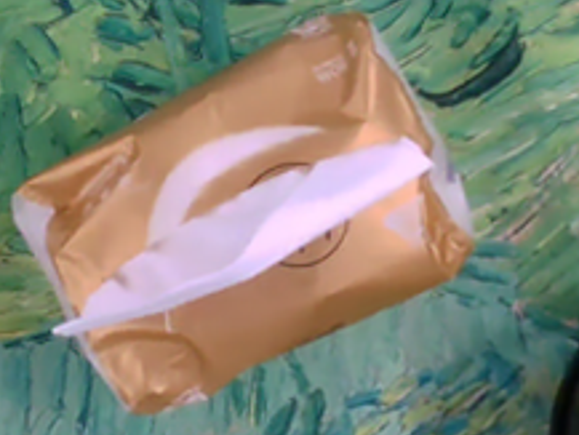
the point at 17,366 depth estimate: 44.1 cm
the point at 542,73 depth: 45.6 cm
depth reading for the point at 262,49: 41.1 cm
